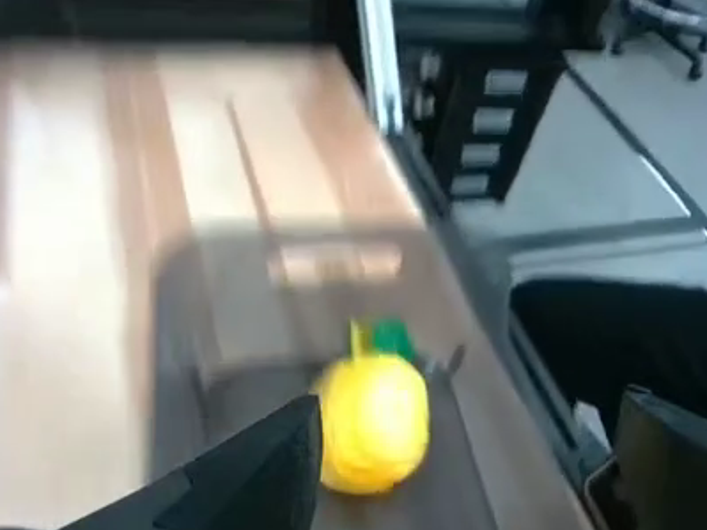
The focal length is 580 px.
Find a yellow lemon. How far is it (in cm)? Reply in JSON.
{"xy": [369, 389], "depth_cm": 22.2}
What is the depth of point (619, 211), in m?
1.952
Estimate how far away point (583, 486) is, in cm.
26.2
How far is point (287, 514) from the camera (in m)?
0.085
